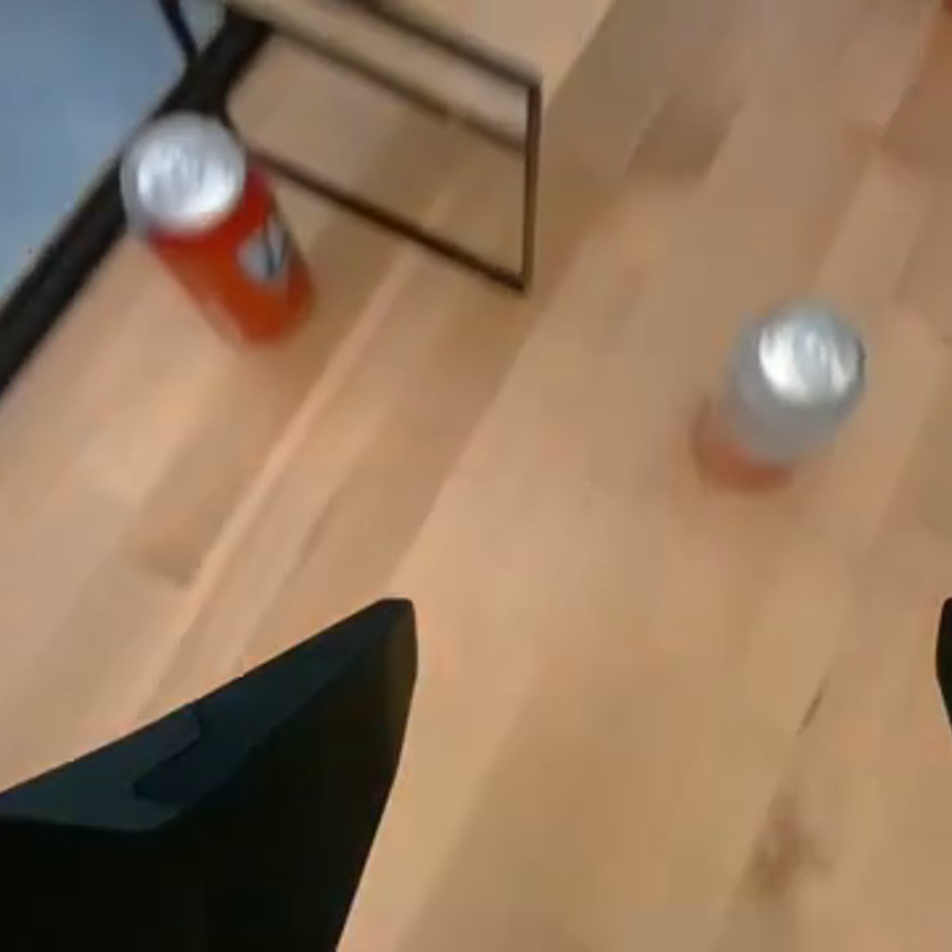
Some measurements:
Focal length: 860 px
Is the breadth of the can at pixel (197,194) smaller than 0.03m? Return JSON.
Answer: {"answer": false}
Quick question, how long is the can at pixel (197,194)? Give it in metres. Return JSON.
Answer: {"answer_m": 0.124}
